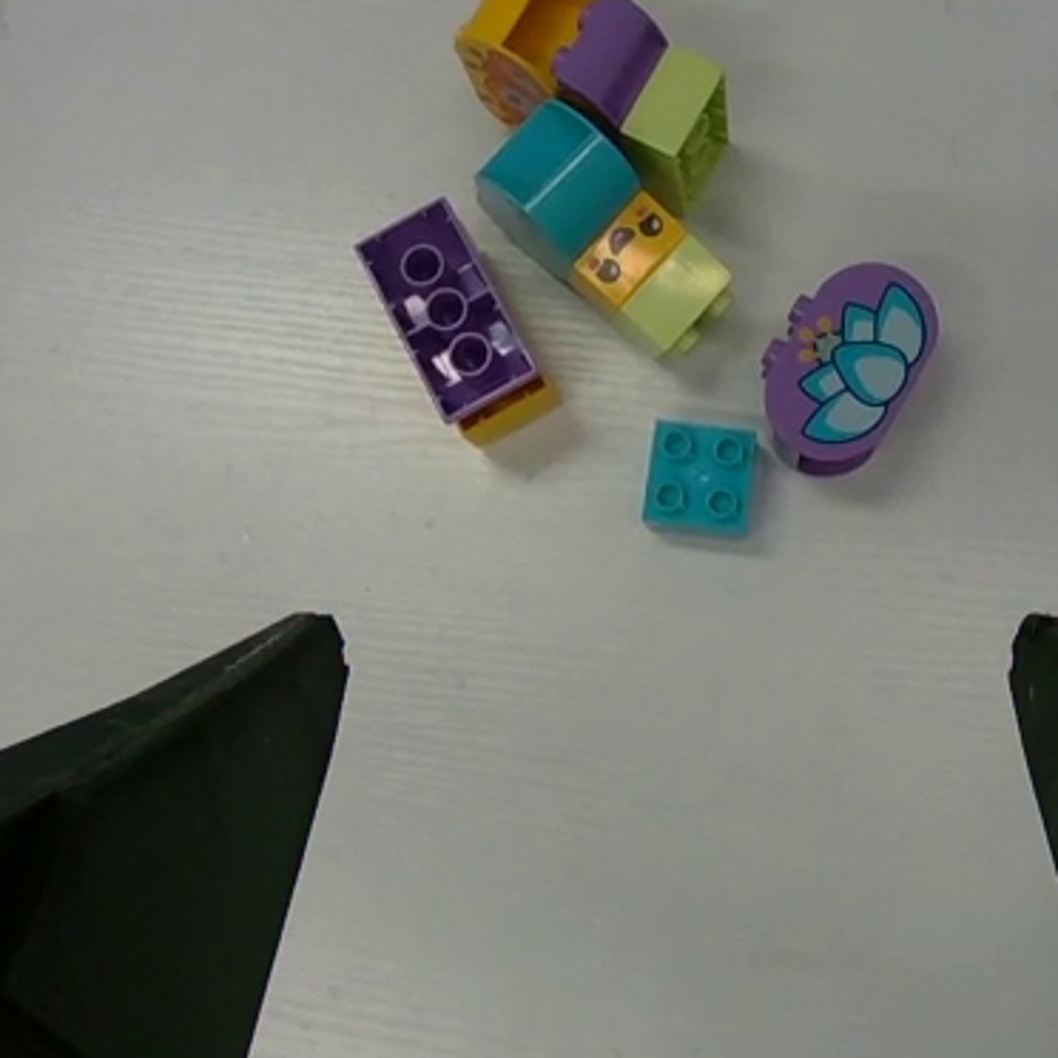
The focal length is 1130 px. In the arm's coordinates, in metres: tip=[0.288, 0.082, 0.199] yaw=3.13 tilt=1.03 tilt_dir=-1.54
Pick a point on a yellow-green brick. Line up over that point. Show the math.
Yellow-green brick: at (675, 305)
Spot straight below the gripper: (725, 660)
Gap right in the image ≈ -0.012 m
Gap up in the image ≈ 0.105 m
Image right, in the arm's axes = (cos(yaw), sin(yaw)) = (cos(3.13), sin(3.13)) = (-1.000, 0.012)
Image up, in the arm's axes = (-sin(yaw), cos(yaw)) = (-0.012, -1.000)
Move = gap right × image right + gap up × image up = -0.012 × (-1.000, 0.012) + 0.105 × (-0.012, -1.000) = (0.011, -0.105) m
Goal = tip + move = (0.288, 0.082) + (0.011, -0.105) = (0.299, -0.023) m
Distance to move = √(0.011² + (-0.105)²) = 0.106 m
Already lined up (within 0.02 m)? 0.106 ≥ 0.02, so no
